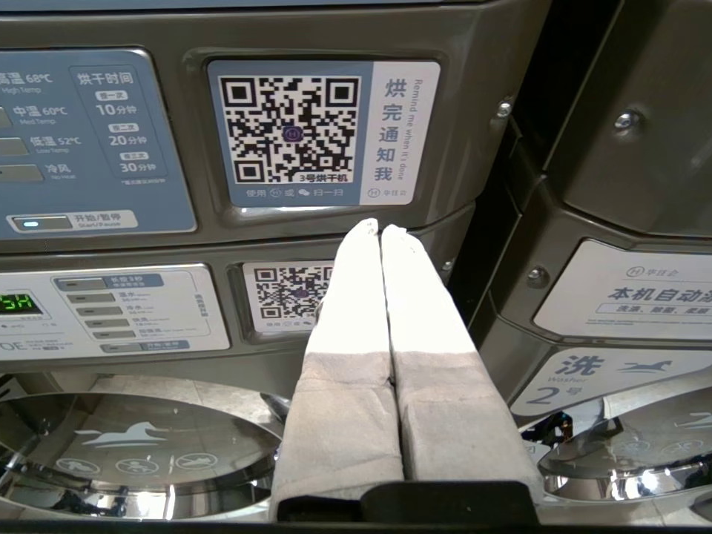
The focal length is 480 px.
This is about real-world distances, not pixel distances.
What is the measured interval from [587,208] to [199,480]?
591mm

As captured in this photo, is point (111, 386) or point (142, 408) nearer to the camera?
point (111, 386)

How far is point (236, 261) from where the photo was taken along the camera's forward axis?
0.961 feet

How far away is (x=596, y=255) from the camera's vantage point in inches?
12.79

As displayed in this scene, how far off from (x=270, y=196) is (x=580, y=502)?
0.79 meters

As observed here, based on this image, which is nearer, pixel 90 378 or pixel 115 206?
pixel 115 206

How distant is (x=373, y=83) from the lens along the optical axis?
8.39 inches

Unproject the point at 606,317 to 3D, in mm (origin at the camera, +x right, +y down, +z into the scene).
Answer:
(188, 37, 371)

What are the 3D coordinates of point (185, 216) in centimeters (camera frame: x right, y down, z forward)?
(-9.1, -2.7, 25.6)

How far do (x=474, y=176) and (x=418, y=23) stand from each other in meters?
0.11

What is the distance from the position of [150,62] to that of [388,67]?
97 mm

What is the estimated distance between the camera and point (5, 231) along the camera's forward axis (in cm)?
25.1

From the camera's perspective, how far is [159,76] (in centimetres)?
19.8

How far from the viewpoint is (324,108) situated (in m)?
0.22

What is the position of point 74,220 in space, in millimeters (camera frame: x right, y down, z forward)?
(-148, -25, 250)

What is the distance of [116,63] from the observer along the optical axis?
190 mm

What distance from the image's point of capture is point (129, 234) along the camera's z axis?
0.26 metres

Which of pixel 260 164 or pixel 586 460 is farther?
pixel 586 460

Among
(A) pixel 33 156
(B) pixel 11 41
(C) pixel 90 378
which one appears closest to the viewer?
(B) pixel 11 41

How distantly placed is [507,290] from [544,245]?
6.2cm

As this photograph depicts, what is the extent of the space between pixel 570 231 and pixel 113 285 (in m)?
0.29

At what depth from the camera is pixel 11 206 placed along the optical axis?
23.9cm

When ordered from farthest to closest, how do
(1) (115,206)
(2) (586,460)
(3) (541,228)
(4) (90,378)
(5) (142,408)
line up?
(2) (586,460), (5) (142,408), (4) (90,378), (3) (541,228), (1) (115,206)
